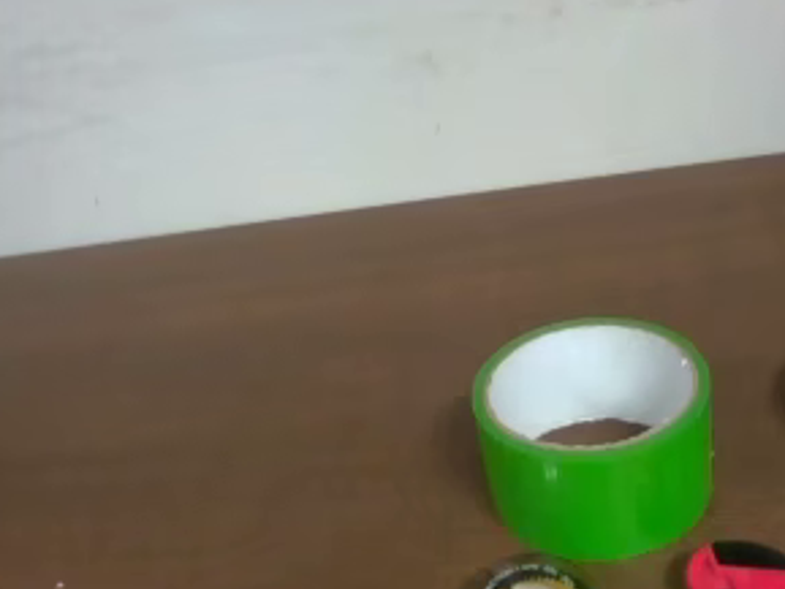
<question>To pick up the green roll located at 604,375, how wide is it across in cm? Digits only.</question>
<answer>8.2</answer>
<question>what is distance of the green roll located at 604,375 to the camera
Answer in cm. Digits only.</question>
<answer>37.8</answer>
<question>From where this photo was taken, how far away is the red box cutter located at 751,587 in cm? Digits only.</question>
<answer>28.4</answer>
